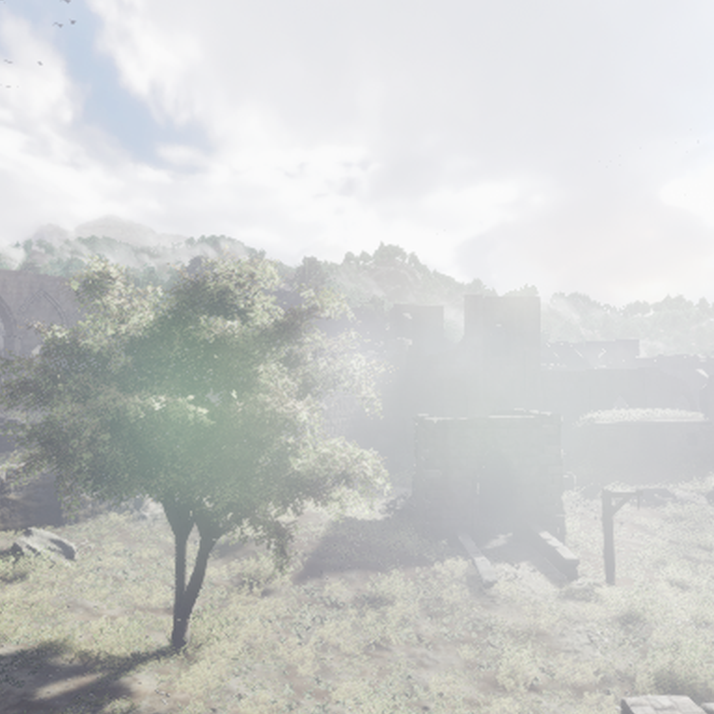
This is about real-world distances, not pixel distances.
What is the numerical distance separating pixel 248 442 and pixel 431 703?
24.0ft

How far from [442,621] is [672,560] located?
1217 centimetres

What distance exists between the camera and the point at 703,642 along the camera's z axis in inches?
605

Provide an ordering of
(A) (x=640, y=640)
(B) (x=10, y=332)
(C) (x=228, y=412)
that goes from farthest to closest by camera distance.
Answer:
(B) (x=10, y=332) > (A) (x=640, y=640) > (C) (x=228, y=412)

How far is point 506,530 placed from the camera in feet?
91.1

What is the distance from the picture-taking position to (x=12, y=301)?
50.1 meters

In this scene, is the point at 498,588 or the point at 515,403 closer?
the point at 498,588

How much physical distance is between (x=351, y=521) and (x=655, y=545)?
14.0m

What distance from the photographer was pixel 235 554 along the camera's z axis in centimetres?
2269

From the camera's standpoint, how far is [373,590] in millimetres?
18858

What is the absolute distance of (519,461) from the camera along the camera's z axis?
2518cm

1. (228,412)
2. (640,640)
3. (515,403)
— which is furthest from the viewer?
(515,403)

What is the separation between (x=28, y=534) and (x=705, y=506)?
102 ft

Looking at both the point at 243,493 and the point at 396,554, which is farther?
the point at 396,554

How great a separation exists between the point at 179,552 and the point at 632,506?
24.6 metres

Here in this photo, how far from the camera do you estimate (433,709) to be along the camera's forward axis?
536 inches

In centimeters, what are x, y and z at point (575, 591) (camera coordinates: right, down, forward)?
(702, 745, 1852)

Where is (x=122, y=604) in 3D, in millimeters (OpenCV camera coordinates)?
(-6515, 7106, 19020)

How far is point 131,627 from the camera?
1639 centimetres

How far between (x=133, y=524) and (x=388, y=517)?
35.7 ft

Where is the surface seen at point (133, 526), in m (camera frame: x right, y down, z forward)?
(-8.45, 6.60, 25.63)

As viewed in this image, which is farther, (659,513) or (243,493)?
(659,513)

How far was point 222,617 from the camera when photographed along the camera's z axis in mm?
17633
